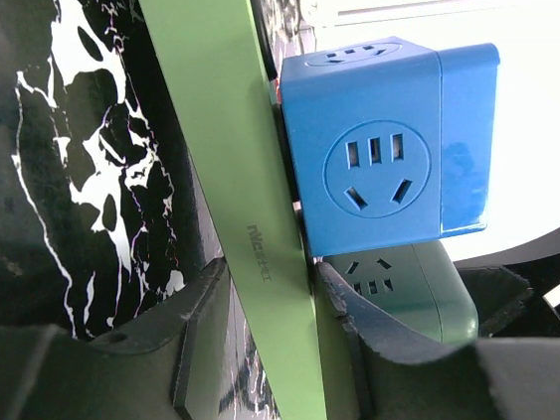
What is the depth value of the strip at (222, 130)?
116 mm
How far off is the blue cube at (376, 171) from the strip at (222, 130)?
47 mm
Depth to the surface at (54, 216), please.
85 mm
